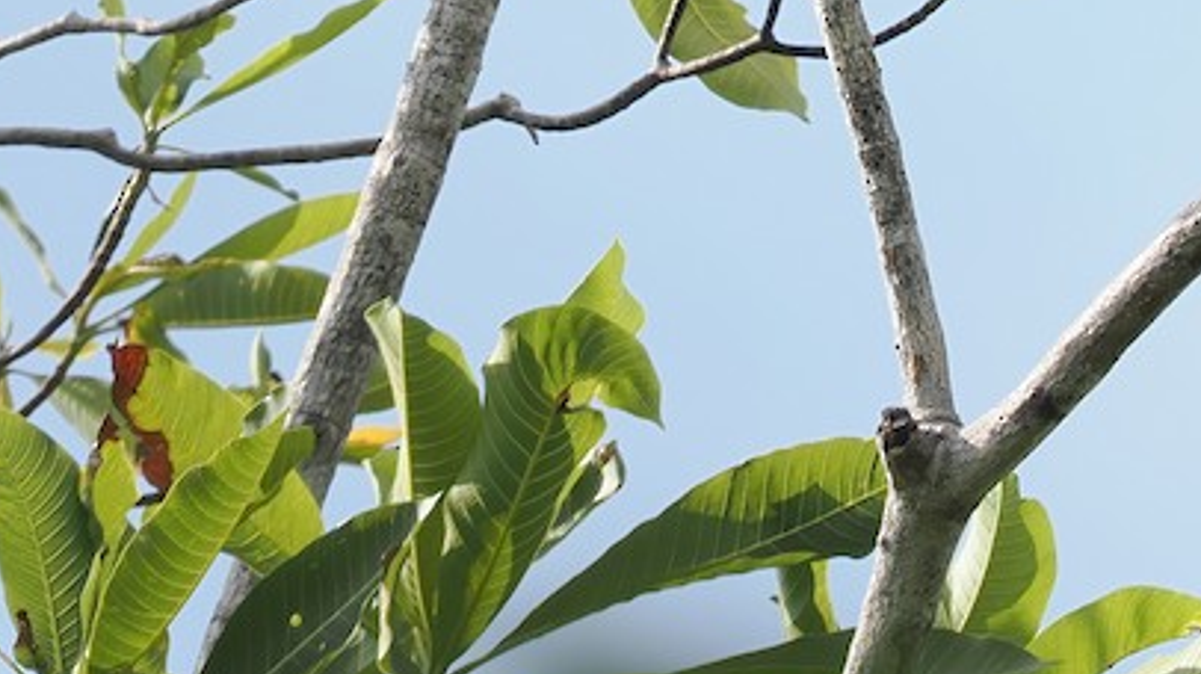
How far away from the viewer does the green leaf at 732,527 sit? 1.901 meters or so.
